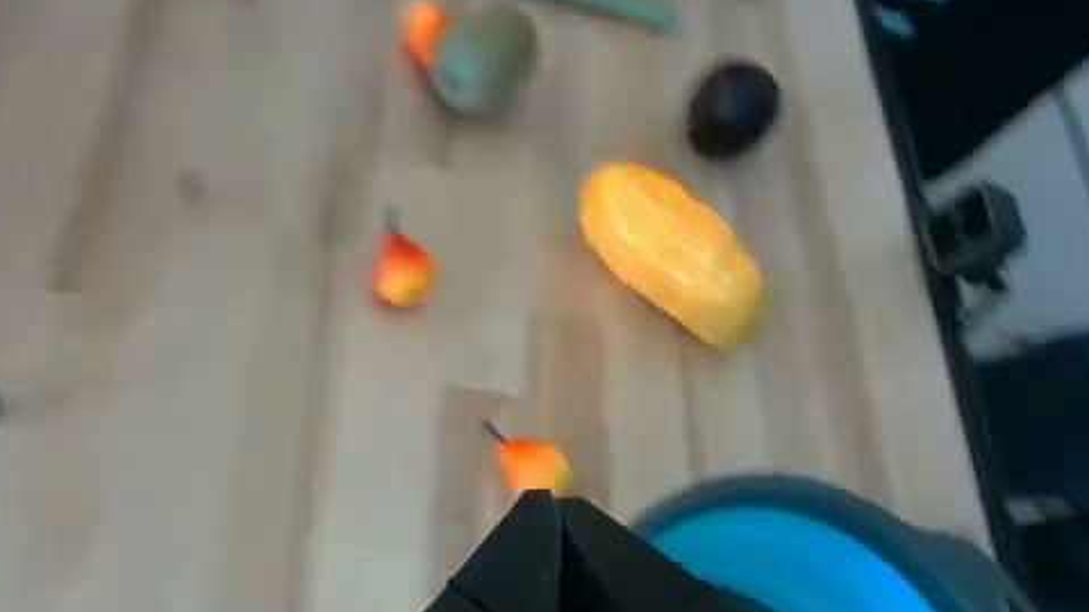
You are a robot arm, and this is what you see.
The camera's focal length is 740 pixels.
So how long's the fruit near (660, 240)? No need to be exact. Around 10 centimetres.
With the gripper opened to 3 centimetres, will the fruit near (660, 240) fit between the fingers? No.
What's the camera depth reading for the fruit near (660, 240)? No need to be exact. Around 34 centimetres.
